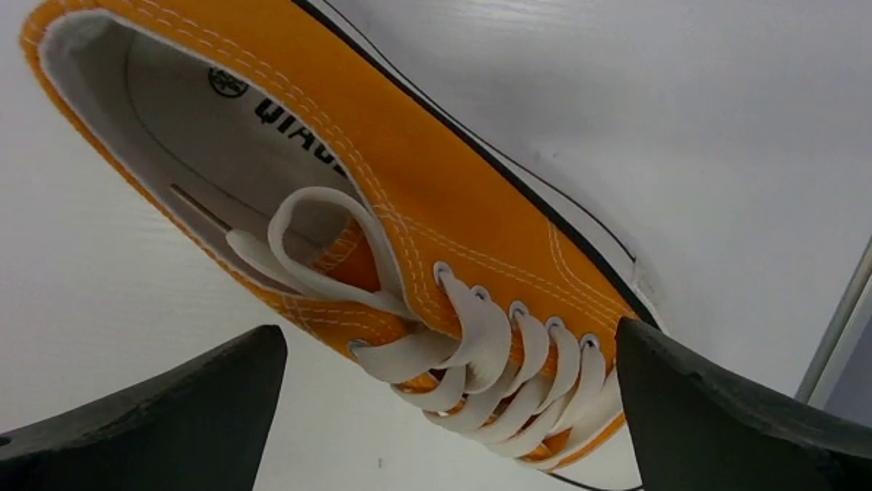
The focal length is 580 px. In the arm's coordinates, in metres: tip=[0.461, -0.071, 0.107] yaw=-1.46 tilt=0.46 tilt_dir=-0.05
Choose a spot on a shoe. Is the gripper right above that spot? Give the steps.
Shoe: at (240, 104)
Spot straight below the gripper: (448, 328)
Offset right in the picture: about -0.054 m
Offset up in the picture: about 0.053 m
Picture right, in the arm's axes = (cos(yaw), sin(yaw)) = (cos(-1.46), sin(-1.46)) = (0.111, -0.994)
Picture up, in the arm's axes = (-sin(yaw), cos(yaw)) = (0.994, 0.111)
Move = offset right * picture right + offset up * picture up = -0.054 * (0.111, -0.994) + 0.053 * (0.994, 0.111) = (0.047, 0.060) m
Goal = tip + move = (0.461, -0.071) + (0.047, 0.060) = (0.508, -0.011) m
Length of the move = sqrt(0.047^2 + 0.060^2) = 0.076 m
Lined up (within 0.02 m)? 0.076 >= 0.02, so no
